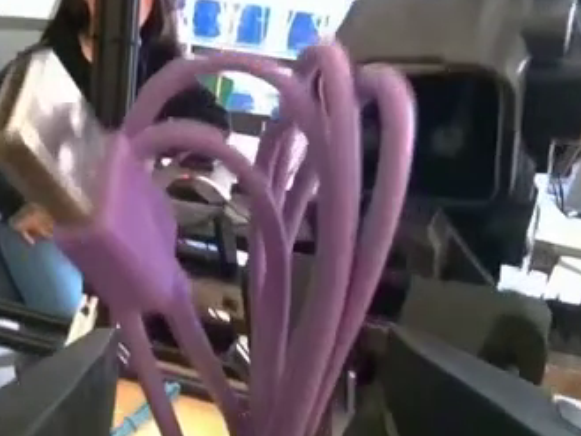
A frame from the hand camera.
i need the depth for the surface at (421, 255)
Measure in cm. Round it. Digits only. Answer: 16
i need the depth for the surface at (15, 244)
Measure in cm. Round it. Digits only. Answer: 137
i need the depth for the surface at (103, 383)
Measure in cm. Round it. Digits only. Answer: 9
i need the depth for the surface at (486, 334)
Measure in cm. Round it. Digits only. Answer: 13
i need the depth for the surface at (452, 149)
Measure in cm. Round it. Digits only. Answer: 15
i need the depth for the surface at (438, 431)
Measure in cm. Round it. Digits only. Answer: 9
